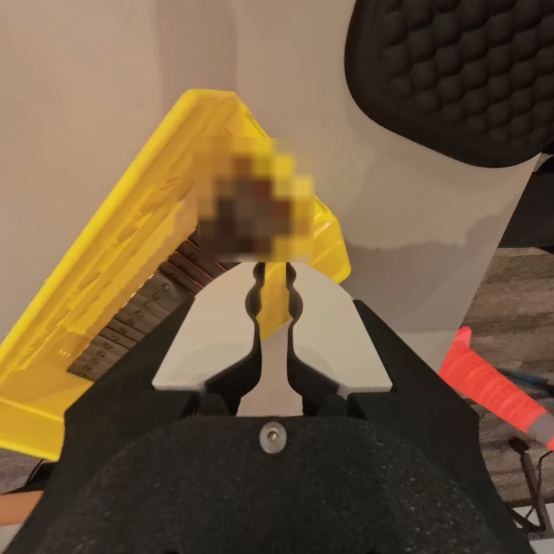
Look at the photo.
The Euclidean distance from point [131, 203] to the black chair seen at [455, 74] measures 214 mm.
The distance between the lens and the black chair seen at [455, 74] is 152 mm.
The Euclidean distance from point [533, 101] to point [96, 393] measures 293 mm.
